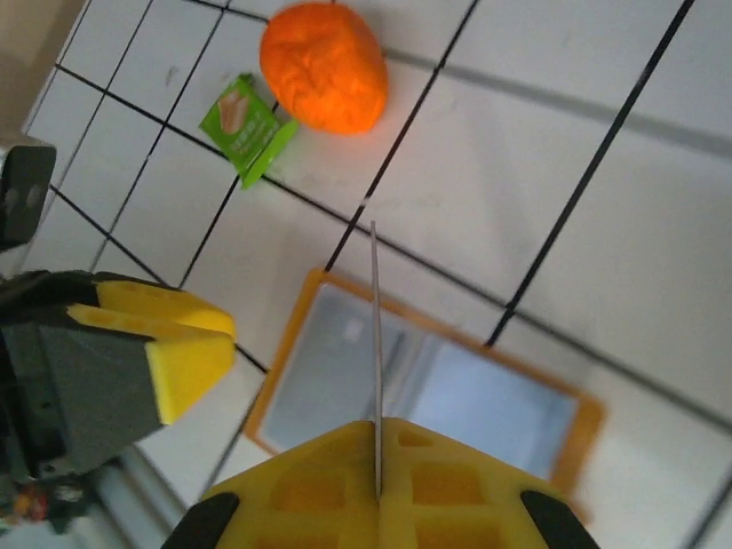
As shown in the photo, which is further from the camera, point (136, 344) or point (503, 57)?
point (503, 57)

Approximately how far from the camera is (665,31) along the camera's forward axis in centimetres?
20.1

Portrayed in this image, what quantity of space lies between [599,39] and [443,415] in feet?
0.631

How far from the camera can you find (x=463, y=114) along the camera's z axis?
23.8cm

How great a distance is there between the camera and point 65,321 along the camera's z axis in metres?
0.157

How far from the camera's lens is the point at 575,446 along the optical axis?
0.593 feet

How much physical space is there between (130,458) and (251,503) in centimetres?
29.3

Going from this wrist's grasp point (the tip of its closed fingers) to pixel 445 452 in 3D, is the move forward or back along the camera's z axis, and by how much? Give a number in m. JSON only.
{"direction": "back", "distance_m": 0.019}

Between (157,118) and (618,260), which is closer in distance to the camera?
(618,260)

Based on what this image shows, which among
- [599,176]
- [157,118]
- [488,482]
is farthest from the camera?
[157,118]

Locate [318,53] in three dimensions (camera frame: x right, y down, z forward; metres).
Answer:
(-0.023, -0.113, 0.224)

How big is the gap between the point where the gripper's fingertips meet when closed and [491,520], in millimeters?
39

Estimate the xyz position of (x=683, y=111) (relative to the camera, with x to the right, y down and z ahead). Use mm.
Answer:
(136, -72, 192)

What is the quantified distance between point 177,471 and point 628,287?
0.894 feet

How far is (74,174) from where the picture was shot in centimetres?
39.7

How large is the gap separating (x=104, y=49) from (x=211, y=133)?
0.684ft

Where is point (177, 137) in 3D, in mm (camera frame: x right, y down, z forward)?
(-143, -108, 342)

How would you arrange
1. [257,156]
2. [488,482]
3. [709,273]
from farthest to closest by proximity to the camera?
1. [257,156]
2. [709,273]
3. [488,482]

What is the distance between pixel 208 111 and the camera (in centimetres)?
30.8

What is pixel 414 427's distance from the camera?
0.275 feet

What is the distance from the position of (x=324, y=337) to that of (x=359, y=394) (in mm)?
35

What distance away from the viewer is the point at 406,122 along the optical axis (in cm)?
25.3

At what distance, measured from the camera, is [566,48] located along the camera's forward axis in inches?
8.65

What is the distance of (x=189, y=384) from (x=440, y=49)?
8.52 inches

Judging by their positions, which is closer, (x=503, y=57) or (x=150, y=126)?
(x=503, y=57)

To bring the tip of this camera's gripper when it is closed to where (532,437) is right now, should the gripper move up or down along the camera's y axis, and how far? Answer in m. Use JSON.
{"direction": "down", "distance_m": 0.032}

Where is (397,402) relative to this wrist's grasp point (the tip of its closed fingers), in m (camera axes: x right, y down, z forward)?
(0.013, 0.024, 0.123)
